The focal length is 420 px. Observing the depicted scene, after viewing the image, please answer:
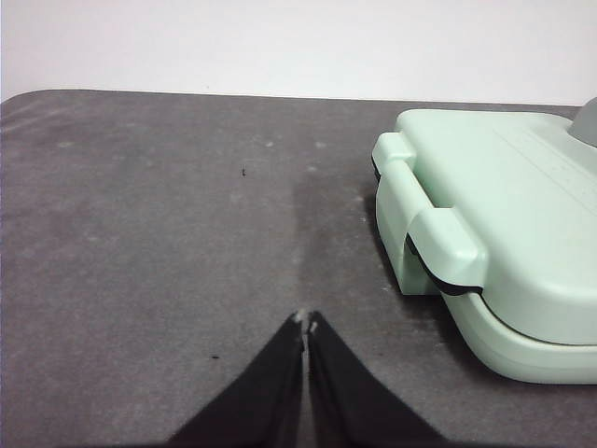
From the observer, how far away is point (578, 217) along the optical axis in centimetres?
23.9

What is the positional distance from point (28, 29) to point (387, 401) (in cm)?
74.7

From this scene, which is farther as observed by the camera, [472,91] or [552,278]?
[472,91]

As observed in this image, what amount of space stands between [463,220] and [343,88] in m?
0.505

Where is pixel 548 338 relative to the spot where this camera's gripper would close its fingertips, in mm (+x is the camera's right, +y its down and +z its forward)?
(115, 25, 81)

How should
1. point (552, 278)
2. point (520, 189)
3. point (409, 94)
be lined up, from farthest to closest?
point (409, 94) > point (520, 189) > point (552, 278)

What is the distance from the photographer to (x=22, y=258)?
1.058 feet

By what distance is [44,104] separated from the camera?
614mm

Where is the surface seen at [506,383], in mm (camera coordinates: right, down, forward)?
(117, 93, 249)

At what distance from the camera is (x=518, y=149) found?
0.319 meters

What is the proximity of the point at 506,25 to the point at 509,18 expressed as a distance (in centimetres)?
1.1

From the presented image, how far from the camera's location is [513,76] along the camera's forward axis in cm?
71.1

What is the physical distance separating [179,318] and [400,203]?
166 mm

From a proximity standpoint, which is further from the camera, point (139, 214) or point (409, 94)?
point (409, 94)

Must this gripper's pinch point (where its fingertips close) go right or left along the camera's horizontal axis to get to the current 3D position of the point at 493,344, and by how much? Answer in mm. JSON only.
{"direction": "right", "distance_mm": 96}

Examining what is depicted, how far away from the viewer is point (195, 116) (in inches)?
23.65

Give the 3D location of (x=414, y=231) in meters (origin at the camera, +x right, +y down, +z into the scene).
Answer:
(0.067, 0.005, 0.259)

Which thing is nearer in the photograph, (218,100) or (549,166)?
(549,166)

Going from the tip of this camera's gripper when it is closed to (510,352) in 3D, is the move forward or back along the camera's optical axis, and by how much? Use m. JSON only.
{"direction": "forward", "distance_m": 0.093}

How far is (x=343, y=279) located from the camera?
0.321 meters

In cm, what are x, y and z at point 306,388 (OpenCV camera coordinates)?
(0.0, 9.2, 23.7)

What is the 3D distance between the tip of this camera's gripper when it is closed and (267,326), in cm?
16.1

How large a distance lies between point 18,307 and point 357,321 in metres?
0.225

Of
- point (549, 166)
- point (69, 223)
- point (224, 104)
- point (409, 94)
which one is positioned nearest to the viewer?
point (549, 166)

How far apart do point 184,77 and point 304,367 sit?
0.568 m

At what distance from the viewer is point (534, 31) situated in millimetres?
673

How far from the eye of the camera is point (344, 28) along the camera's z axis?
64.9 cm
